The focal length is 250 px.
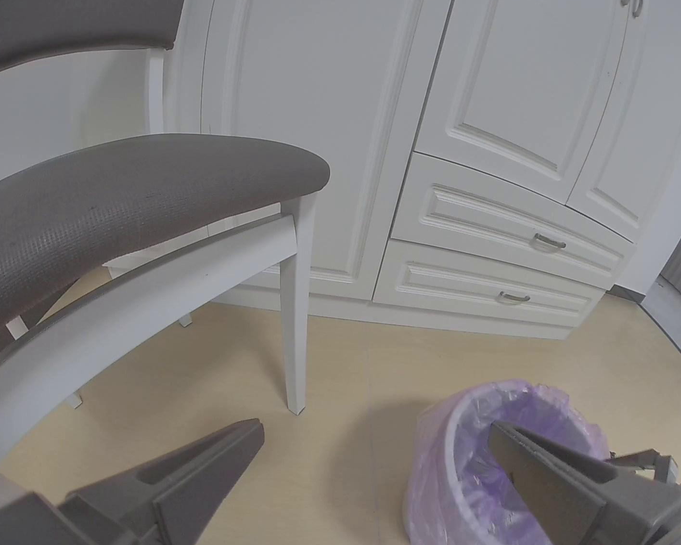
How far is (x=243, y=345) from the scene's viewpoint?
0.560m

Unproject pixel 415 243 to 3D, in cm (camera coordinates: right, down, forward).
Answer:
(16.2, -6.5, 53.4)

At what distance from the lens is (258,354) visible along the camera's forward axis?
0.546 m

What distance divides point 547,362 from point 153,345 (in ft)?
3.701

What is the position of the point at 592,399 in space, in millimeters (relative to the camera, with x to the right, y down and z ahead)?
(781, 381, 473)

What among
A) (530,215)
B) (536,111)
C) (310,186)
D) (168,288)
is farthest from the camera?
(530,215)

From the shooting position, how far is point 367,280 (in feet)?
1.950

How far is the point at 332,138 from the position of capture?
16.94 inches

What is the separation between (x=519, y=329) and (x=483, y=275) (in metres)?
0.297

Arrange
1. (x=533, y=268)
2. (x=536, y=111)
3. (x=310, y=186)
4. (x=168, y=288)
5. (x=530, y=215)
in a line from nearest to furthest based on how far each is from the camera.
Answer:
(x=168, y=288), (x=310, y=186), (x=536, y=111), (x=530, y=215), (x=533, y=268)

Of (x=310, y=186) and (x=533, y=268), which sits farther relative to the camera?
(x=533, y=268)

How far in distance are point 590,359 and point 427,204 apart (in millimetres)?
907

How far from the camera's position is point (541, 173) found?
416 millimetres

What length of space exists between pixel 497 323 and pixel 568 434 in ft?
1.635

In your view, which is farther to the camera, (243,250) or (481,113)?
(481,113)

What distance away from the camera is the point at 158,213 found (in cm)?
10.3

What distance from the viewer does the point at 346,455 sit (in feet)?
1.227

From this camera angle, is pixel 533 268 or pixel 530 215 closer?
pixel 530 215

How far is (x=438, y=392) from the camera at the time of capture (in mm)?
505

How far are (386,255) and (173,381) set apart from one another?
1.764 ft

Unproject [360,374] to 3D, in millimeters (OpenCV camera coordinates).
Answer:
(42, 229, 532)

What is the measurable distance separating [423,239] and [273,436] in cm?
49.7

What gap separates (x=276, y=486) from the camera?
0.316m
